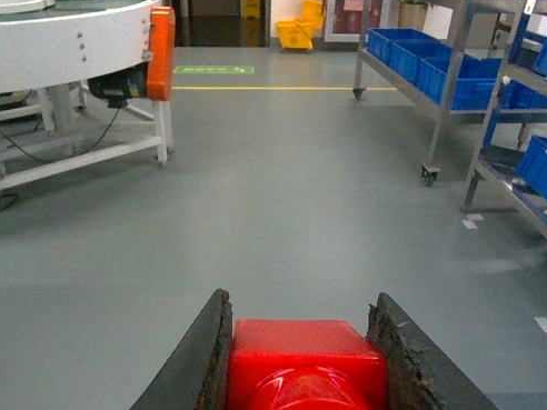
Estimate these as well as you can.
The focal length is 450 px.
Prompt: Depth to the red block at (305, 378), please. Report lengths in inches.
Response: 3.2 in

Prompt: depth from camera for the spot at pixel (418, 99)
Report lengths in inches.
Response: 97.8 in

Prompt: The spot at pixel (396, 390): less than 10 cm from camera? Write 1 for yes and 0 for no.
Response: 1

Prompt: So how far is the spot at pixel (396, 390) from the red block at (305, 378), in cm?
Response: 1.6 cm

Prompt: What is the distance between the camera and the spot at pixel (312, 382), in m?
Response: 0.079 m

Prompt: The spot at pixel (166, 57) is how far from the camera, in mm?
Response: 2137 mm

